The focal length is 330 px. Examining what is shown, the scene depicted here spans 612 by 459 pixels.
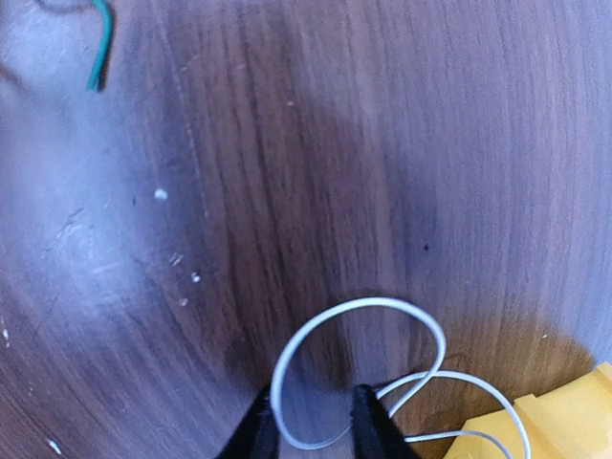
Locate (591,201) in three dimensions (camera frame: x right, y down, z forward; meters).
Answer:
(0.118, -0.011, 0.100)

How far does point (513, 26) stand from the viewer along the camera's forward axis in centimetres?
7.1

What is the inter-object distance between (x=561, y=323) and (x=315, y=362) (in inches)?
4.89

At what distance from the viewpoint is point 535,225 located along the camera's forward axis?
3.74 inches

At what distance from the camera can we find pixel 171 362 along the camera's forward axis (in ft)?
0.27

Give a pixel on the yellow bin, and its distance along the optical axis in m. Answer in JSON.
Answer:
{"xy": [564, 421], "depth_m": 0.108}

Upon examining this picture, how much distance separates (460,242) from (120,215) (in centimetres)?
9.2

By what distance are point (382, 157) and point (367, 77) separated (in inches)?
0.77

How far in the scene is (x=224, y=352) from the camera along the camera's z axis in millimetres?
84

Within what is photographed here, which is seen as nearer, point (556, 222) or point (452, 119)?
point (452, 119)

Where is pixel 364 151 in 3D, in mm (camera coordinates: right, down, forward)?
(13, -18, 75)

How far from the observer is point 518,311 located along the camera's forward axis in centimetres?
10.7

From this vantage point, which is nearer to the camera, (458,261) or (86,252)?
(86,252)

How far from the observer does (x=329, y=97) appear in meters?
0.07

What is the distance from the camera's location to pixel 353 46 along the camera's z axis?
0.07 m

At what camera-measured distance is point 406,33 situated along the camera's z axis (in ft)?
0.22

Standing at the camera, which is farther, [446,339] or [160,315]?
[446,339]

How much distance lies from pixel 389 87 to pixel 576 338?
0.17 metres
